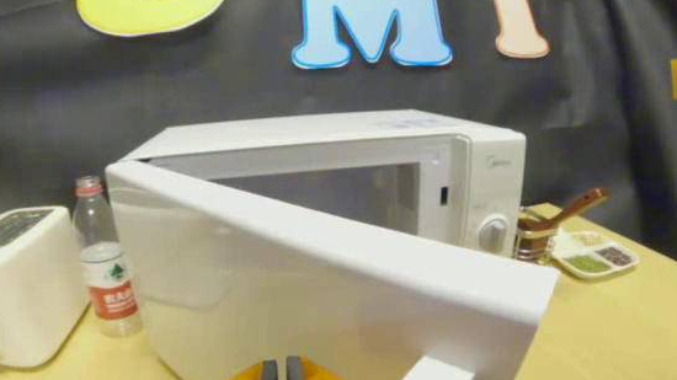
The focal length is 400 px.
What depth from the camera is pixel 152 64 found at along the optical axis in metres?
0.627

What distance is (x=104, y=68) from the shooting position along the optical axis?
59.3 cm

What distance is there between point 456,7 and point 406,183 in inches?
24.04

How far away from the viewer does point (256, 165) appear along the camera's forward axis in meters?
0.367

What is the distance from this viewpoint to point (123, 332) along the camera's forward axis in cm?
44.3

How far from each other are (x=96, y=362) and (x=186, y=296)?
283 mm

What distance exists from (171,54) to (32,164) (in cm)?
35.9

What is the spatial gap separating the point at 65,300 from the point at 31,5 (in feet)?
2.063

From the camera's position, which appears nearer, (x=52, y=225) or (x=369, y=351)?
(x=369, y=351)

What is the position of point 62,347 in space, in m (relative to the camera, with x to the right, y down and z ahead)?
(-0.364, 0.249, 0.397)

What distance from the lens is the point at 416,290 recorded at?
12.9 centimetres

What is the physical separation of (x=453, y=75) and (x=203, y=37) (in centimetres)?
53.3

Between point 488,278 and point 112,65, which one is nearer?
point 488,278

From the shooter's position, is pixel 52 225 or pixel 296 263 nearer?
pixel 296 263

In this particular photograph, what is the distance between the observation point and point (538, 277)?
0.120 metres

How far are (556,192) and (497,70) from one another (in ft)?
1.288

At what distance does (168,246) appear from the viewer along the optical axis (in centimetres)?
24.7

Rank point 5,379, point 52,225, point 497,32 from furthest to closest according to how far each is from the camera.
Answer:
point 497,32
point 52,225
point 5,379

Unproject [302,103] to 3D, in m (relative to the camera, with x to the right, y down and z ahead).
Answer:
(-0.067, -0.189, 0.740)

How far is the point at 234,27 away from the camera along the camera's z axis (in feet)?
2.187

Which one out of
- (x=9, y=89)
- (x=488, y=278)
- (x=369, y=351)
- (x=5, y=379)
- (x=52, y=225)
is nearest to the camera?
(x=488, y=278)

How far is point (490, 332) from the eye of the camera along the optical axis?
0.114 meters

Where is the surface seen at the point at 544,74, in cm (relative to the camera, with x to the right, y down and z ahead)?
(54.6, -33.2, 88.5)
